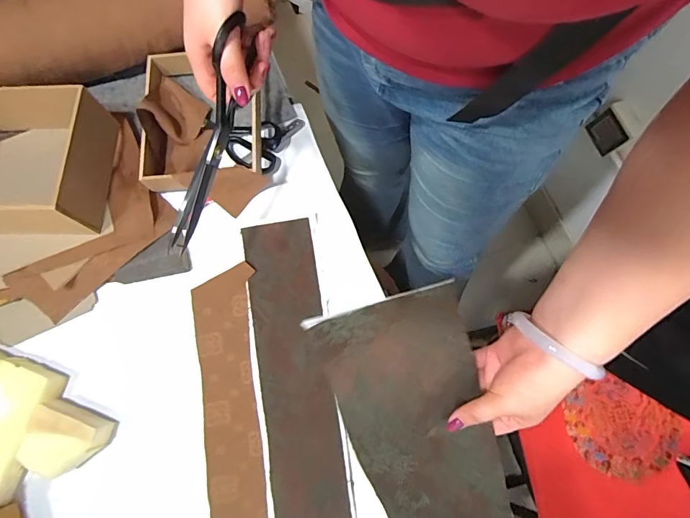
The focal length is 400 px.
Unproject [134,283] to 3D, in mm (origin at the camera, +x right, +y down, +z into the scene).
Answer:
(-306, 35, 565)

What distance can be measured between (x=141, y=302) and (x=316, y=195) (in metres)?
0.311

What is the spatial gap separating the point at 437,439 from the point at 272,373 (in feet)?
0.735

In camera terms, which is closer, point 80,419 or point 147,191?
point 80,419

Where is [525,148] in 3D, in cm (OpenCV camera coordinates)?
(21.8, -13.4, 50.9)

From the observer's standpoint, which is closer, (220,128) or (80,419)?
(220,128)

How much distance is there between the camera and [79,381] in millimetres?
597

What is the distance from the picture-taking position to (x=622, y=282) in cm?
33.3

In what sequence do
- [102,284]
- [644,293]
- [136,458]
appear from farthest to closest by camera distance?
[136,458]
[102,284]
[644,293]

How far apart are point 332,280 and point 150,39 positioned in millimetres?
442

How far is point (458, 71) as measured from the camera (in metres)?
0.373

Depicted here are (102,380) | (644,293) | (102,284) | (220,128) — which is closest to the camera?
(644,293)

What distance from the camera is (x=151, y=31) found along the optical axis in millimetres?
560

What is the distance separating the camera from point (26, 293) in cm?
53.1

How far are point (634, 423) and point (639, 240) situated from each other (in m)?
0.694

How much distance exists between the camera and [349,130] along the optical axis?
689 mm

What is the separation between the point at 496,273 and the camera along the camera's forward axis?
1346 millimetres

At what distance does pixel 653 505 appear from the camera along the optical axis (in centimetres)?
78.5

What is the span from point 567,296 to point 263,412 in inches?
14.89

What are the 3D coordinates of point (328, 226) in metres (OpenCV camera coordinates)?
(-0.025, -0.047, 0.590)

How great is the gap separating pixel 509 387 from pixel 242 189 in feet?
1.396

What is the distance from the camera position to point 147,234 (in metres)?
0.546

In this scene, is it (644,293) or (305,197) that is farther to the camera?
(305,197)
